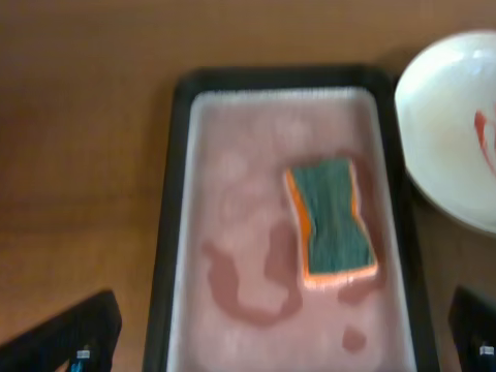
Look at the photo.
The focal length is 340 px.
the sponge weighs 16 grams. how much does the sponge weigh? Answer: 16 grams
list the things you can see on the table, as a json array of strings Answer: ["tray", "sponge", "white plate"]
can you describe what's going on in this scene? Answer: a dark-rimmed tray with a pale inside sits on a brown wooden surface, with a green and orange sponge in it and some wet-looking patches. a white dish is partly visible at the right, and the dark gripper fingers show at the bottom corners.
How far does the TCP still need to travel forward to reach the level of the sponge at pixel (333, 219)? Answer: 155 mm more.
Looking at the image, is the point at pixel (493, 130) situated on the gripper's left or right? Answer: From what I can see, right.
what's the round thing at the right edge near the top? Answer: it's a white plate or shallow dish with a reddish mark on it, partly cut off by the edge of the picture.
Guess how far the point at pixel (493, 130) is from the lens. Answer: 308 mm from the camera.
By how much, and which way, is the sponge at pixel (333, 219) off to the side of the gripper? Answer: 36 mm right, approximately.
